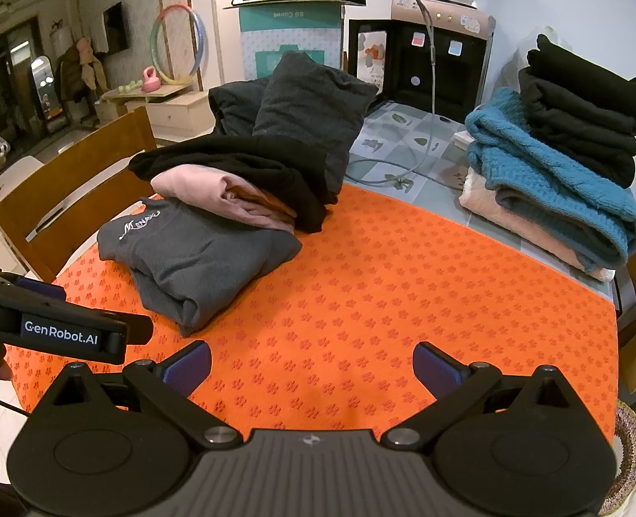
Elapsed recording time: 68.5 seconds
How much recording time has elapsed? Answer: The elapsed recording time is 68.5 seconds.
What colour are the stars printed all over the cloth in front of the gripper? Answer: The cloth is printed with paw prints rather than stars, and they are a darker orange-red.
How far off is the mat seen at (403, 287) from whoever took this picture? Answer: 14.1 inches
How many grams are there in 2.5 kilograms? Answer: There are 2,500 grams in 2.5 kilograms.
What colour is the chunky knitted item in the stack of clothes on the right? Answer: The chunky knitted item is blue.
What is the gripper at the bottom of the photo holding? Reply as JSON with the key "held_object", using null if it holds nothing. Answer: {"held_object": null}
